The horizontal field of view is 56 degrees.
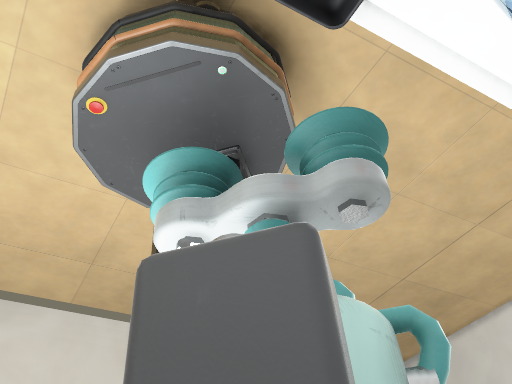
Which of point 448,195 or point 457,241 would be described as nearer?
point 448,195

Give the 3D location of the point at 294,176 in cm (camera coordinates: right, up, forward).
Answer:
(1.1, 0.4, 13.5)

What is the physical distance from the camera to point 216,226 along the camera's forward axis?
0.136 metres

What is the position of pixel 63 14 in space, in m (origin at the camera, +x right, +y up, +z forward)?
(-0.485, 0.448, 1.202)

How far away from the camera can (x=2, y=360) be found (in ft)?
6.542

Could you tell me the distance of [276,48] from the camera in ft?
4.318

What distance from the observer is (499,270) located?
227.3 cm

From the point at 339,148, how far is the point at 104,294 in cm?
222.0

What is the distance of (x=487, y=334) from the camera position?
2563 millimetres

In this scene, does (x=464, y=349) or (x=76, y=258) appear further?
(x=464, y=349)

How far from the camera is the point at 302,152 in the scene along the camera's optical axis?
0.146m

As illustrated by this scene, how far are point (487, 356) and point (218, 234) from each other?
282.3cm

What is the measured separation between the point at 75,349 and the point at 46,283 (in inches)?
13.55

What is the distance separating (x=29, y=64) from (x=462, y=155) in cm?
141.4

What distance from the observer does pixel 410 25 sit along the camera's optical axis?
35.5 cm

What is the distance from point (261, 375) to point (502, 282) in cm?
263.5

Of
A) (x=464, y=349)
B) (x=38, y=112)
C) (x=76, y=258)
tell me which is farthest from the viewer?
(x=464, y=349)

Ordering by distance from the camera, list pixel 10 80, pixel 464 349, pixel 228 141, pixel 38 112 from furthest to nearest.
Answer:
1. pixel 464 349
2. pixel 38 112
3. pixel 10 80
4. pixel 228 141

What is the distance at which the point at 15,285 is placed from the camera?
2073 mm

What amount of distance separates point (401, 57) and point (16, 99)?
43.90 inches

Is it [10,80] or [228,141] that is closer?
[228,141]

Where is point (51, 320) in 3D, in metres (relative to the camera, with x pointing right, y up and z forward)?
(-0.943, -0.593, 2.199)

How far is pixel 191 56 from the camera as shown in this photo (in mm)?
1030
